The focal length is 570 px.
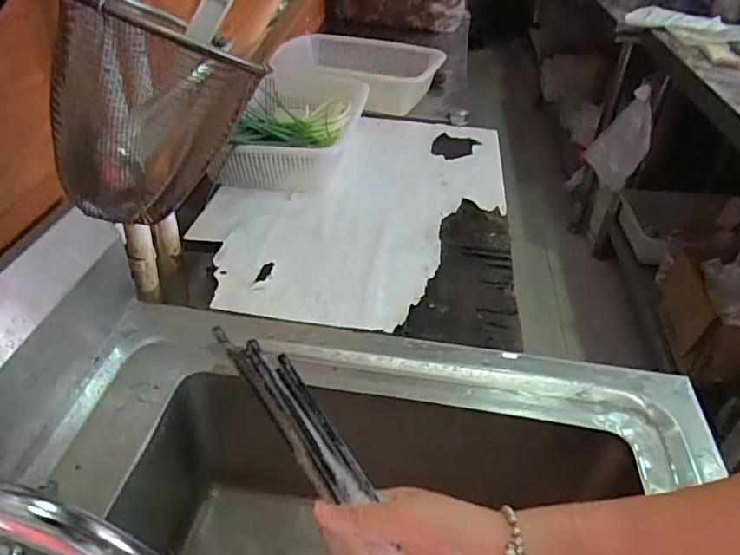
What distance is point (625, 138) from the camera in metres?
1.664

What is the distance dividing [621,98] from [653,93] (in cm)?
22.1

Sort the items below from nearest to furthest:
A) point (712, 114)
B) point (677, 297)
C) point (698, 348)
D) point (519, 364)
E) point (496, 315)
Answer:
point (519, 364) → point (496, 315) → point (698, 348) → point (677, 297) → point (712, 114)

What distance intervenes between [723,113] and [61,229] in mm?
1894

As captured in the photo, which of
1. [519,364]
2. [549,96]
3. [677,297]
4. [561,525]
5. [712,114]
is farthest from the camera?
[549,96]

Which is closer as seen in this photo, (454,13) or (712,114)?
(454,13)

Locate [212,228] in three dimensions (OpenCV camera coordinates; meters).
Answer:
(-0.194, -0.060, 0.699)

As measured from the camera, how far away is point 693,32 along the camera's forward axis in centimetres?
148.9

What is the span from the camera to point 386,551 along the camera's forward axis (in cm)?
32.3

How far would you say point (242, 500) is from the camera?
1.957 feet

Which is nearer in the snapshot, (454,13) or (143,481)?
(143,481)

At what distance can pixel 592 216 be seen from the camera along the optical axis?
1975 mm

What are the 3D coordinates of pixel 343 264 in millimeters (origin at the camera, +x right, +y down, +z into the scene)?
(-30, -14, 651)

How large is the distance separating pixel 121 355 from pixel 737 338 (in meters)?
1.177

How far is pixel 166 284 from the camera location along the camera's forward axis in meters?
0.658

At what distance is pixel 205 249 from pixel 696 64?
1344 mm

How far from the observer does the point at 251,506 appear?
594 mm

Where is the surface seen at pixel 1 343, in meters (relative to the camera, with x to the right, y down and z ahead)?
(-0.263, 0.047, 0.405)

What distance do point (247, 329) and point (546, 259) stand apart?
1583 millimetres

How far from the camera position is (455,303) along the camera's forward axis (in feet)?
2.004

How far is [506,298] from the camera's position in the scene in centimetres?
62.7

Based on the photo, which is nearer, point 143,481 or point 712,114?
point 143,481

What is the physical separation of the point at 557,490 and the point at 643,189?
151.7cm
